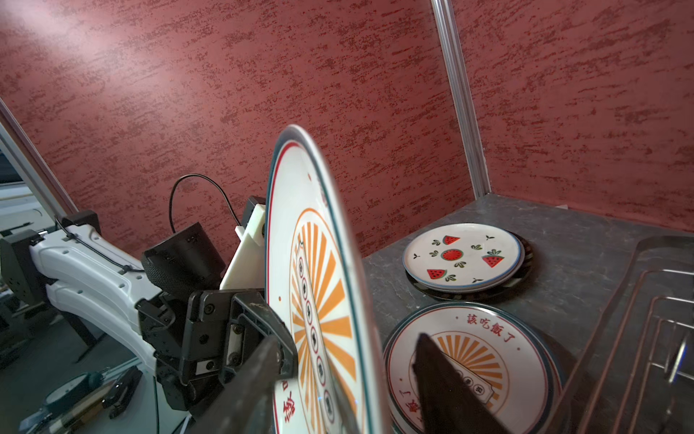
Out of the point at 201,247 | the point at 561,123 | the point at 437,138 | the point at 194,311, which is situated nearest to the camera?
the point at 194,311

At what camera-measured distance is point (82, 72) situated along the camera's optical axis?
51.6 centimetres

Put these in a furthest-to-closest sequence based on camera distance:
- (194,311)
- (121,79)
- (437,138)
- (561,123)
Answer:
1. (437,138)
2. (121,79)
3. (561,123)
4. (194,311)

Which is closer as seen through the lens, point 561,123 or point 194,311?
point 194,311

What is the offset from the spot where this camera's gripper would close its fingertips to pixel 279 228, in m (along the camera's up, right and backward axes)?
(0.039, -0.044, -0.079)

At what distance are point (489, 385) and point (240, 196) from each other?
60.2cm

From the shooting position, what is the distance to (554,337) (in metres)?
0.311

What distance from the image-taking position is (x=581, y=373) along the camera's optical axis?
266mm

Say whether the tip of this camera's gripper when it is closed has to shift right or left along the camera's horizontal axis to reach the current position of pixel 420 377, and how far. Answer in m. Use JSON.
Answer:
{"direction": "right", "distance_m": 0.028}

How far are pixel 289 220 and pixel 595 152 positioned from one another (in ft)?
1.988

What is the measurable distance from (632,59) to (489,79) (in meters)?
0.271

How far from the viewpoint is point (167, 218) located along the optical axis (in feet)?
1.991

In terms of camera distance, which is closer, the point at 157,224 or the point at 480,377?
the point at 480,377

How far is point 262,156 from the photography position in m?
0.626

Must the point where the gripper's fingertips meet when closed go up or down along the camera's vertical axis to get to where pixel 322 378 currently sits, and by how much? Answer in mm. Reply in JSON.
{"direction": "down", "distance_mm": 18}

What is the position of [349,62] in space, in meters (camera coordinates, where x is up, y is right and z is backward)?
(0.358, 0.017, -0.630)

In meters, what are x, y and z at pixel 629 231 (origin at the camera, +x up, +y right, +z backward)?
(-0.033, 0.482, -0.410)

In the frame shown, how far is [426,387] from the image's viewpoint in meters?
0.079

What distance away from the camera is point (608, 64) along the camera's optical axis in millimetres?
393

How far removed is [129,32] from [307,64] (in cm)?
37.8

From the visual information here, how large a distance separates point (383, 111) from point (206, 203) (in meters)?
0.519

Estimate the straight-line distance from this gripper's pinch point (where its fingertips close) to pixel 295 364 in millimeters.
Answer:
75

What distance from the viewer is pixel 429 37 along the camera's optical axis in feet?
2.169

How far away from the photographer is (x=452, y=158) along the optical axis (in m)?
0.747

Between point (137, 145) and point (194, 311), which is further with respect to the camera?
point (137, 145)

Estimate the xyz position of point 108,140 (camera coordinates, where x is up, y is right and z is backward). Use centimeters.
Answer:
(14.9, -52.9, -54.9)

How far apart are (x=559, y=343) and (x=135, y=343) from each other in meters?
0.533
